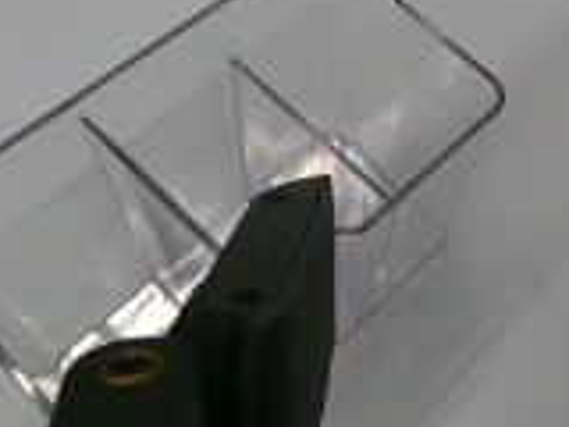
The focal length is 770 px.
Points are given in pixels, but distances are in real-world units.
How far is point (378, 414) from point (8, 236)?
12.1cm

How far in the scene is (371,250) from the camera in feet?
0.620

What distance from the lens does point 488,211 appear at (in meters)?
0.270

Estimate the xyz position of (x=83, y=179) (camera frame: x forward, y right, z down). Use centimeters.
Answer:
(19.1, -4.5, -0.8)

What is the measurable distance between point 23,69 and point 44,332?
0.101 meters

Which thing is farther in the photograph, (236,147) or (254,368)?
(236,147)

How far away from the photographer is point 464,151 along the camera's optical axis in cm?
18.9

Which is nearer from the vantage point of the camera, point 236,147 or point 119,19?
point 236,147

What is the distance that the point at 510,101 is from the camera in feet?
0.954

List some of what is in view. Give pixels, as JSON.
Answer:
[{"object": "clear plastic organizer", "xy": [215, 186]}]

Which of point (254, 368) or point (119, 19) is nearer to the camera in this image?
point (254, 368)

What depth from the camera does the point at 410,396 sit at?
24.3cm

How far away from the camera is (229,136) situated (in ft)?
0.755

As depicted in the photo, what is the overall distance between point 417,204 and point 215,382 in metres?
0.124

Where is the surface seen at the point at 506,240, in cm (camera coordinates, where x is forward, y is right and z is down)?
(26.5, 7.9, 0.9)

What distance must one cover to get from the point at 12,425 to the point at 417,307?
0.128 m

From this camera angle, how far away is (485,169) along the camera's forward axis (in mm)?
278

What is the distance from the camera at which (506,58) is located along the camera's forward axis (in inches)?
11.77
